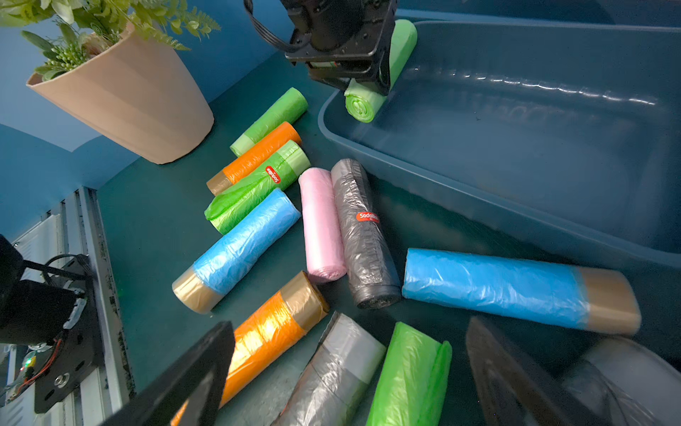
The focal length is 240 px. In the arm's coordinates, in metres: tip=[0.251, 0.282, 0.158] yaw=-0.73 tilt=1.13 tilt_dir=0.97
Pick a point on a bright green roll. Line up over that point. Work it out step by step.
Bright green roll: at (409, 372)
Going straight down, the gripper lands at: (383, 370)
Offset right in the image ≈ 0.019 m
Offset up in the image ≈ -0.002 m
Image right, in the arm's axes = (cos(yaw), sin(yaw)) = (cos(-0.73), sin(-0.73)) = (0.745, -0.667)
Image up, in the arm's axes = (-sin(yaw), cos(yaw)) = (0.667, 0.745)
Move = offset right * image right + offset up * image up = 0.019 * (0.745, -0.667) + (-0.002) * (0.667, 0.745) = (0.013, -0.014) m
New position = tip + move = (0.251, 0.282) + (0.013, -0.014) = (0.264, 0.268) m
Distance to move = sqrt(0.013^2 + (-0.014)^2) = 0.019 m
Lined up before moving (within 0.02 m)? 0.019 < 0.02, so yes
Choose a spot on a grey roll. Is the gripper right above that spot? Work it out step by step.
Grey roll: at (332, 372)
Going straight down, the gripper lands at: (383, 370)
Offset right in the image ≈ -0.038 m
Offset up in the image ≈ -0.002 m
Image right, in the arm's axes = (cos(yaw), sin(yaw)) = (cos(-0.73), sin(-0.73)) = (0.745, -0.667)
Image up, in the arm's axes = (-sin(yaw), cos(yaw)) = (0.667, 0.745)
Move = offset right * image right + offset up * image up = -0.038 * (0.745, -0.667) + (-0.002) * (0.667, 0.745) = (-0.030, 0.024) m
New position = tip + move = (0.251, 0.282) + (-0.030, 0.024) = (0.221, 0.306) m
Distance to move = sqrt((-0.030)^2 + 0.024^2) = 0.038 m
Lined up (within 0.02 m)? 0.038 >= 0.02, so no
